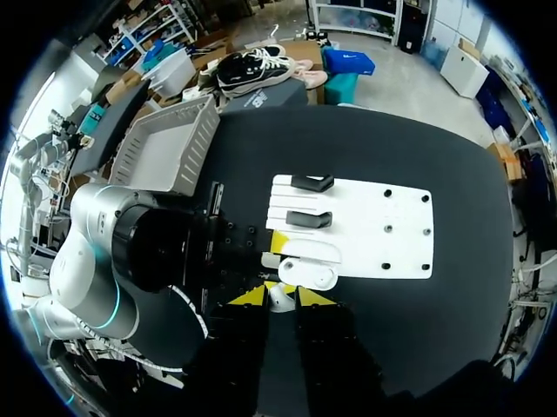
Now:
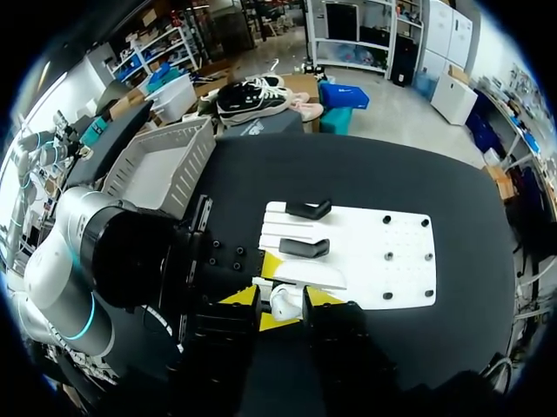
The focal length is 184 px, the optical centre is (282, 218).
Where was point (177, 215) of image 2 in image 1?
[187, 193]
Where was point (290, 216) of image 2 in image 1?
[296, 189]
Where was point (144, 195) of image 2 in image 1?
[154, 176]
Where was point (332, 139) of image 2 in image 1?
[335, 112]
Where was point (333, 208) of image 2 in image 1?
[337, 181]
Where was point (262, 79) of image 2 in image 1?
[262, 49]
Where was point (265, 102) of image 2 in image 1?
[266, 73]
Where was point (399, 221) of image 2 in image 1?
[399, 196]
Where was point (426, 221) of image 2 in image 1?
[427, 196]
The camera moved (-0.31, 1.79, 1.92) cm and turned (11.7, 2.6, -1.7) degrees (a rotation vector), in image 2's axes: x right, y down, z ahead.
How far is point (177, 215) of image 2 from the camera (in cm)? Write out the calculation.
Match in image 1: (187, 193)
Lens distortion: too large to triangulate
Depth ≈ 31.6 cm
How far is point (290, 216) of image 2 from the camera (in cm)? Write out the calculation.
Match in image 1: (296, 189)
Lens distortion: small
With the camera's turn undone = (296, 189) rotated by (-11.7, -2.6, 1.7) degrees = (288, 227)
Shift in y = 227 - 216 = 11 px
Pixels from centre = 227 - 218 = 9 px
Depth = (focal length * move down - pixels from centre * move ahead) / shift = (184 * 1.79 - 9 * 1.92) / 11 = (329.36 - 17.28) / 11 = 312.08 / 11 = 28.4 cm
